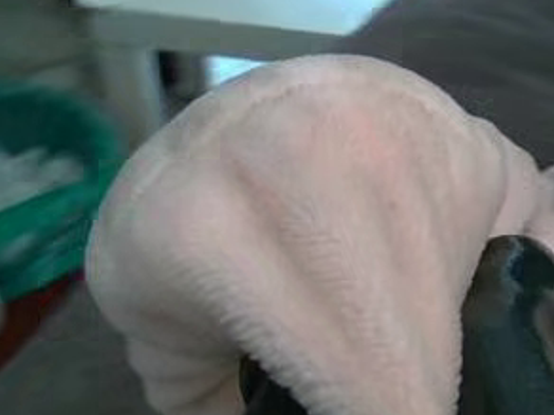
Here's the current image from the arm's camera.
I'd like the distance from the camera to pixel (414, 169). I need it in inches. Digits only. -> 2.9
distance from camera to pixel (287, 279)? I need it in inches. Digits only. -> 2.5
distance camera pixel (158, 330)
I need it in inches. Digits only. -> 3.1
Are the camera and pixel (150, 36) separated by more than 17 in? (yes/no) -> Yes
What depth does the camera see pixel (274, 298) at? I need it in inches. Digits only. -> 2.5
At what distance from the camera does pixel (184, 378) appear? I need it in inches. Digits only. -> 3.7
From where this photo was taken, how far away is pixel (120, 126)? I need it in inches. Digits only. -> 38.7
